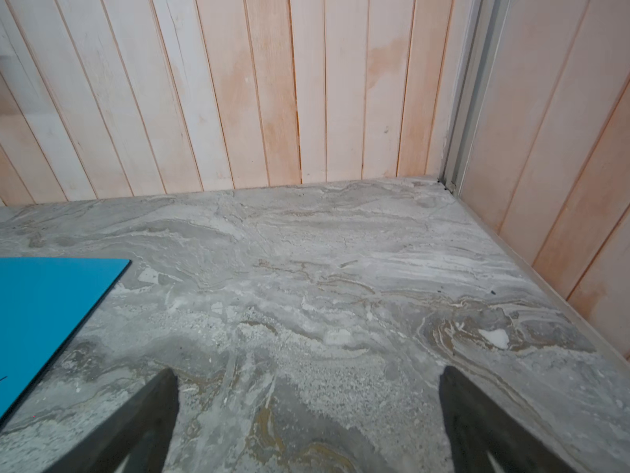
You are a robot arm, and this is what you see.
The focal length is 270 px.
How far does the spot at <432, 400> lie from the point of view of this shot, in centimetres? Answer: 19.2 cm
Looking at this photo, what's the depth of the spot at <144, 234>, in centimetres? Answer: 38.2 cm
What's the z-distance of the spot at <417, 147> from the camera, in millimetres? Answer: 499 mm
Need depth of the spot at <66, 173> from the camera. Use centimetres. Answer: 50.3 cm
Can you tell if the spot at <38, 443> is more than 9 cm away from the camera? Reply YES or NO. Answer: YES
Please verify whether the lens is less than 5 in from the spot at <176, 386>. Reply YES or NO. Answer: YES
